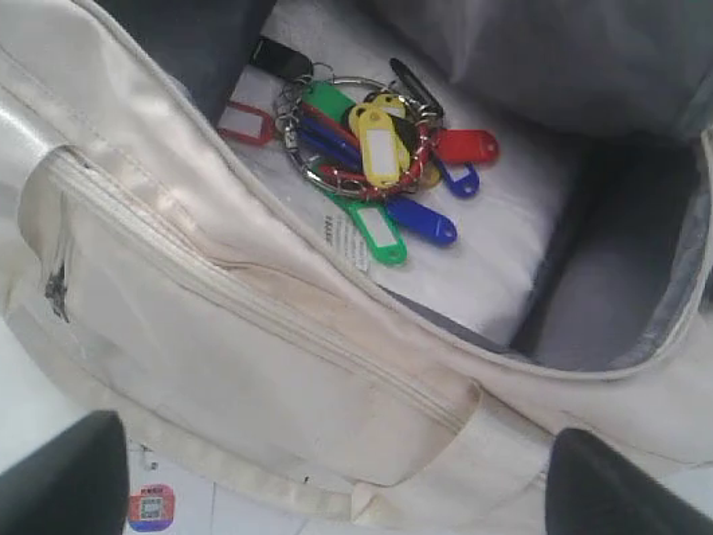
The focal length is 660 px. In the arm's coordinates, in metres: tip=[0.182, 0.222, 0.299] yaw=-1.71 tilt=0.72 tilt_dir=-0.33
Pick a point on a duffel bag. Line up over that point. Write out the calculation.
Duffel bag: pixel (253, 336)
Going straight down, the gripper lands at: (247, 516)
Offset right in the picture ≈ -0.011 m
Offset up in the picture ≈ 0.069 m
Picture right, in the arm's axes = (cos(yaw), sin(yaw)) = (cos(-1.71), sin(-1.71)) = (-0.139, -0.990)
Picture up, in the arm's axes = (-sin(yaw), cos(yaw)) = (0.990, -0.139)
Move = offset right × picture right + offset up × picture up = -0.011 × (-0.139, -0.990) + 0.069 × (0.990, -0.139) = (0.070, 0.001) m
Target = tip + move = (0.182, 0.222) + (0.070, 0.001) = (0.252, 0.223) m
Length of the move = √(0.070² + 0.001²) = 0.070 m
Lined up before the move (within 0.02 m)? 0.070 ≥ 0.02, so no
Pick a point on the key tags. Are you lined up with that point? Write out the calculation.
Key tags: pixel (372, 155)
Going straight down, the gripper lands at: (247, 516)
Offset right in the picture ≈ 0.053 m
Offset up in the picture ≈ 0.193 m
Picture right, in the arm's axes = (cos(yaw), sin(yaw)) = (cos(-1.71), sin(-1.71)) = (-0.139, -0.990)
Picture up, in the arm's axes = (-sin(yaw), cos(yaw)) = (0.990, -0.139)
Move = offset right × picture right + offset up × picture up = 0.053 × (-0.139, -0.990) + 0.193 × (0.990, -0.139) = (0.184, -0.079) m
Target = tip + move = (0.182, 0.222) + (0.184, -0.079) = (0.366, 0.143) m
Length of the move = √(0.184² + (-0.079)²) = 0.200 m
Lined up (within 0.02 m)? 0.200 ≥ 0.02, so no
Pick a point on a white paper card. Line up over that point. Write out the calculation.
White paper card: pixel (156, 526)
Going straight down, the gripper lands at: (247, 516)
Offset right in the picture ≈ -0.052 m
Offset up in the picture ≈ -0.006 m
Picture right, in the arm's axes = (cos(yaw), sin(yaw)) = (cos(-1.71), sin(-1.71)) = (-0.139, -0.990)
Picture up, in the arm's axes = (-sin(yaw), cos(yaw)) = (0.990, -0.139)
Move = offset right × picture right + offset up × picture up = -0.052 × (-0.139, -0.990) + (-0.006) × (0.990, -0.139) = (0.001, 0.052) m
Target = tip + move = (0.182, 0.222) + (0.001, 0.052) = (0.183, 0.274) m
Length of the move = √(0.001² + 0.052²) = 0.052 m
Lined up before the move (within 0.02 m)? 0.052 ≥ 0.02, so no
